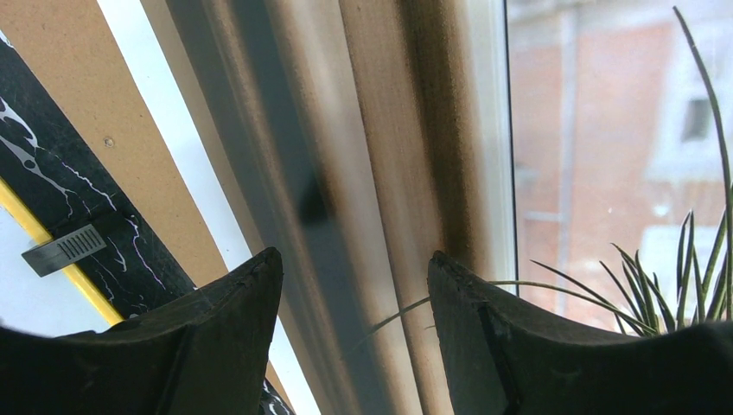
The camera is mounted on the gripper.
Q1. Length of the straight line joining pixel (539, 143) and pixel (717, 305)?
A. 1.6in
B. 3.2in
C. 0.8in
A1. B

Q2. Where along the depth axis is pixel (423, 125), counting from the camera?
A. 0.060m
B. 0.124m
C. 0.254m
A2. B

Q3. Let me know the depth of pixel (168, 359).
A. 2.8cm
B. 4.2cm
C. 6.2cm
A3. C

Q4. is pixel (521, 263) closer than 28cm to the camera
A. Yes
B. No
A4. A

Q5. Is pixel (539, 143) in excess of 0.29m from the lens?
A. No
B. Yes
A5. A

